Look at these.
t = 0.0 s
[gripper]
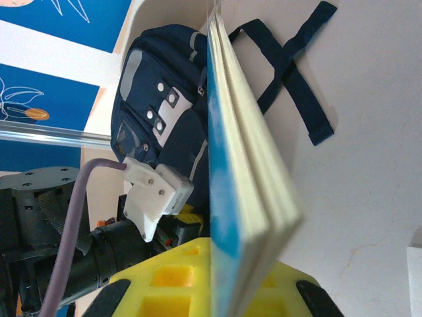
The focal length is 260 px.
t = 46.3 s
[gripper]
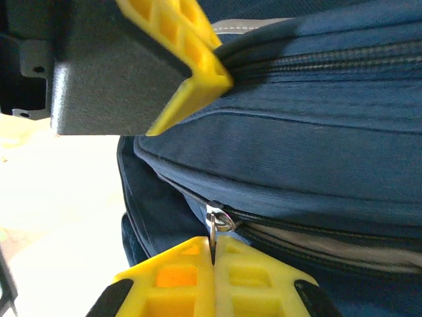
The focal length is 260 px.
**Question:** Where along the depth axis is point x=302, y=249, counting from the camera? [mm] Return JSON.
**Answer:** {"answer_mm": 85}

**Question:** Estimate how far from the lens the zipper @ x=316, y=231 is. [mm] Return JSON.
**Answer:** {"answer_mm": 78}

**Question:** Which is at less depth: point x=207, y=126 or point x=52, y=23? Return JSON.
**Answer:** {"answer": "point x=52, y=23"}

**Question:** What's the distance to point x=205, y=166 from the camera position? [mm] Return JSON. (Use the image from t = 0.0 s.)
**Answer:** {"answer_mm": 345}

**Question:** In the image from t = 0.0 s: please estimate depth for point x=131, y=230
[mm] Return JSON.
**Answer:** {"answer_mm": 270}

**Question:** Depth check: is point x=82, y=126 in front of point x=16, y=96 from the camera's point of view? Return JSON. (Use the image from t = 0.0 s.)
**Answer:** {"answer": false}

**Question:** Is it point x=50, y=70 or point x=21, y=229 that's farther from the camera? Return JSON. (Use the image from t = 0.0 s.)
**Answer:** {"answer": "point x=50, y=70"}

